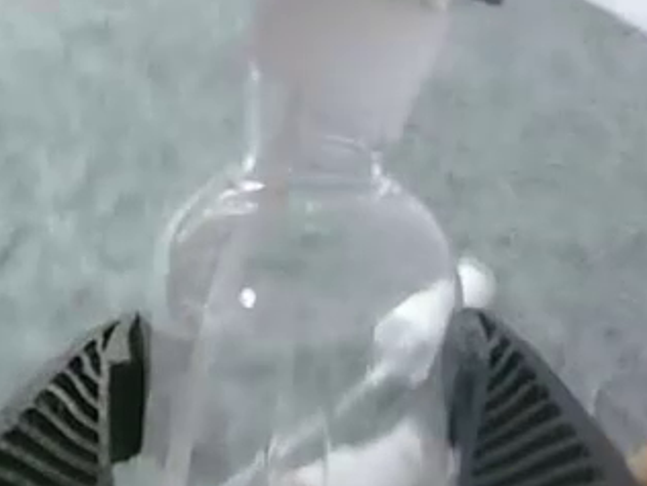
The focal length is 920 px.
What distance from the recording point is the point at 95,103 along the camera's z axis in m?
0.339

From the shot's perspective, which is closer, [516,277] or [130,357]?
[130,357]

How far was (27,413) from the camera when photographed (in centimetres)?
10.2

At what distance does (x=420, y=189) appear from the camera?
0.340 m

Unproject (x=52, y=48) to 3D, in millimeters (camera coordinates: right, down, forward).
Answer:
(-106, -76, 358)

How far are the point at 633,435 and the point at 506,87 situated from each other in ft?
0.565

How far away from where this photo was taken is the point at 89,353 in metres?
0.115

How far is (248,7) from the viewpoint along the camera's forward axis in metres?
0.404

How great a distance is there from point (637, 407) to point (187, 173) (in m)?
0.165

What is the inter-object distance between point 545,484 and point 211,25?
1.062 feet

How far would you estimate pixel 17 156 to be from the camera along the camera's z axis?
1.027 feet

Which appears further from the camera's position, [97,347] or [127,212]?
[127,212]

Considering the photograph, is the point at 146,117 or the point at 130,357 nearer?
the point at 130,357

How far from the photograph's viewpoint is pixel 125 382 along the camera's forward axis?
115 mm

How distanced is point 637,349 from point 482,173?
0.088 meters

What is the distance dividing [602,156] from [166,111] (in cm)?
17.8

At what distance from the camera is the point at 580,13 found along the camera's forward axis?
0.459 metres

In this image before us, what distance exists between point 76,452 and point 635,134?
34.2 centimetres

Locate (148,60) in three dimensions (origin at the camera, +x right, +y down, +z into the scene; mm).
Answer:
(-70, -72, 364)

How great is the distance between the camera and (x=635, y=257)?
0.337m

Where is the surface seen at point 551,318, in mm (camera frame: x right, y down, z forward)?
(75, 25, 308)
